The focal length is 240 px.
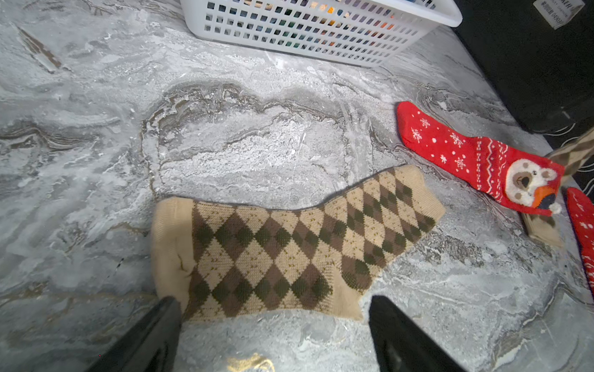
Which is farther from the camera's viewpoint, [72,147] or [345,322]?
[345,322]

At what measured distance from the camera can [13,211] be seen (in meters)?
0.134

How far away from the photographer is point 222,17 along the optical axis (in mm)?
227

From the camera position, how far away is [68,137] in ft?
0.529

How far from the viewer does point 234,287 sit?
0.172m

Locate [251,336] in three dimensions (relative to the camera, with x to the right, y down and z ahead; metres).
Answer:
(-0.033, 0.099, 0.169)

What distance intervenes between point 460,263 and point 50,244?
37.0 centimetres

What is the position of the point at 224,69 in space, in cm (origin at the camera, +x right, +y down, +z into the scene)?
(-8.0, -11.9, 24.9)

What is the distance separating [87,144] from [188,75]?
10.9 cm

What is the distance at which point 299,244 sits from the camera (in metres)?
0.206

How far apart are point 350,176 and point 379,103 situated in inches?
5.44

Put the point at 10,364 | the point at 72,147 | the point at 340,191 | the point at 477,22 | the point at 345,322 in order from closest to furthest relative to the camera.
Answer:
the point at 10,364 < the point at 72,147 < the point at 345,322 < the point at 340,191 < the point at 477,22

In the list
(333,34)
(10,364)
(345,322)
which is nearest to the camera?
(10,364)

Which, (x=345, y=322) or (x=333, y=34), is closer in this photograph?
(x=345, y=322)

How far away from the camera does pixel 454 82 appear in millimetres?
475

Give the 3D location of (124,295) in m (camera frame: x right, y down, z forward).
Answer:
(-0.110, 0.065, 0.144)

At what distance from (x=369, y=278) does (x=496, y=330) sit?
0.161 m

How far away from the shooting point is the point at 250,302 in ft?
0.562

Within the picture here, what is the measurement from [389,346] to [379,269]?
0.153 metres

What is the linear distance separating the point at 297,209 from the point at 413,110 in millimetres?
247

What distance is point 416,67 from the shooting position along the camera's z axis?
43.6cm

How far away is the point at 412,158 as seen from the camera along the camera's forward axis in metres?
0.327

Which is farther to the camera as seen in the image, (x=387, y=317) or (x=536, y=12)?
(x=536, y=12)
